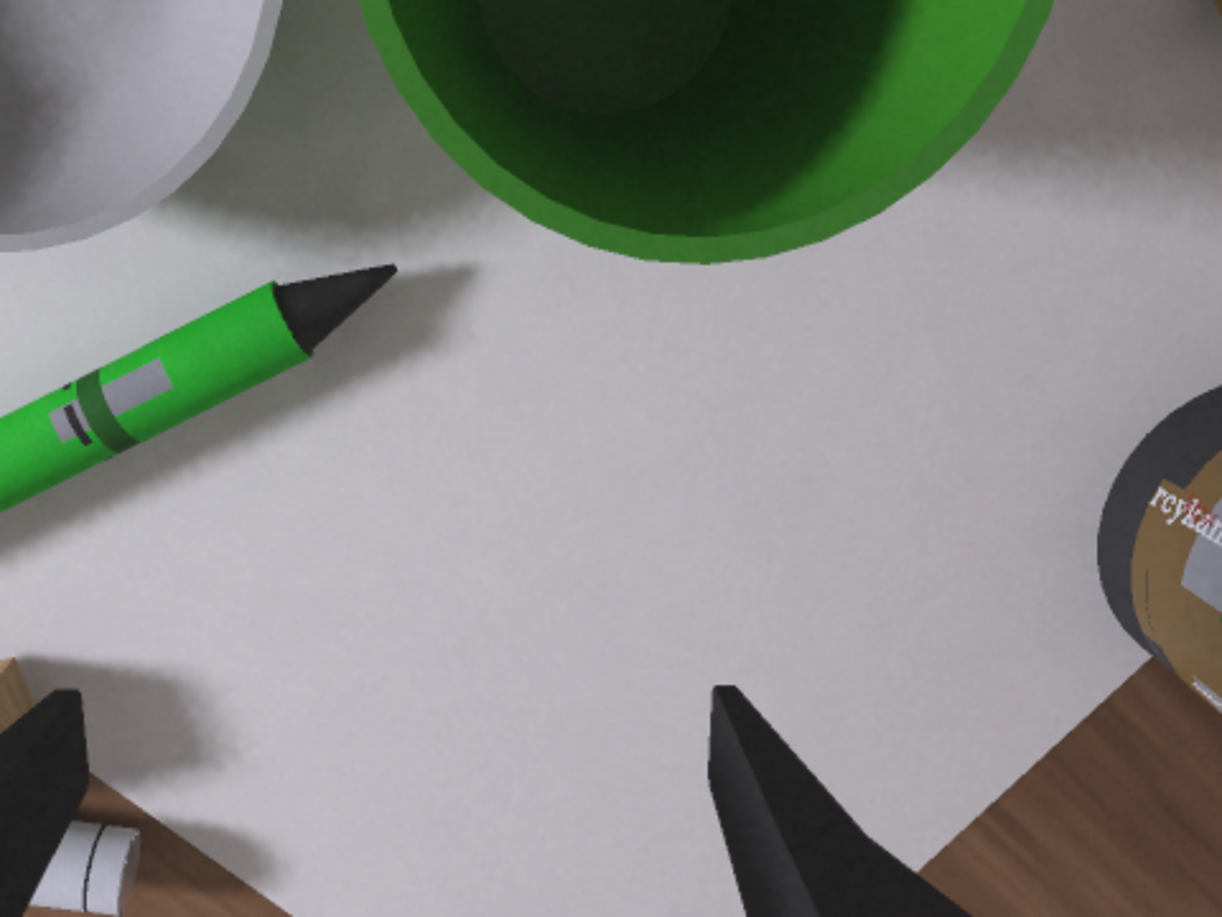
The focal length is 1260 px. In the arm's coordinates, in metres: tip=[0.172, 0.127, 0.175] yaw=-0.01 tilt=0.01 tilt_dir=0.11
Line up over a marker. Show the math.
Marker: pixel (85, 421)
Spot straight below the gripper: (433, 441)
Offset right in the image ~ -0.065 m
Offset up in the image ~ 0.009 m
Image right, in the arm's axes = (cos(yaw), sin(yaw)) = (cos(-0.01), sin(-0.01)) = (1.000, -0.010)
Image up, in the arm's axes = (-sin(yaw), cos(yaw)) = (0.010, 1.000)
Move = offset right * image right + offset up * image up = -0.065 * (1.000, -0.010) + 0.009 * (0.010, 1.000) = (-0.065, 0.010) m
New position = tip + move = (0.172, 0.127) + (-0.065, 0.010) = (0.107, 0.137) m
Length of the move = sqrt((-0.065)**2 + 0.010**2) = 0.066 m
Lined up already (within 0.02 m)? 0.066 >= 0.02, so no
